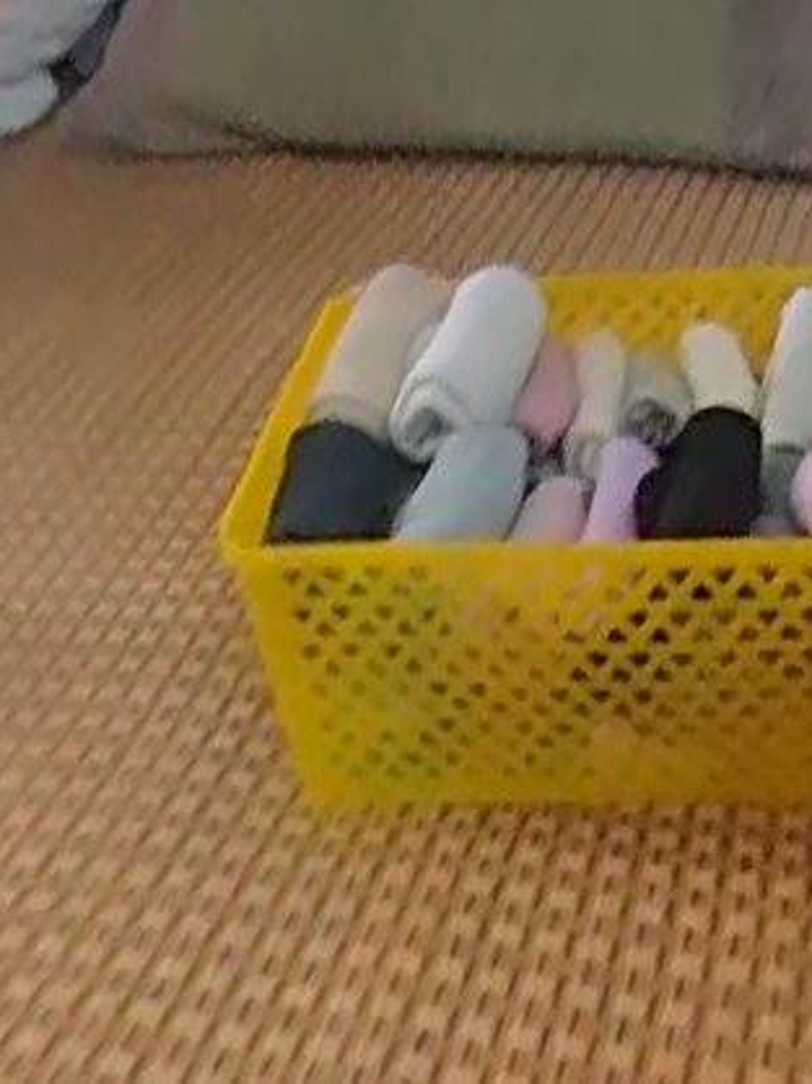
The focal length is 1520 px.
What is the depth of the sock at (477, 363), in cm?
58.7
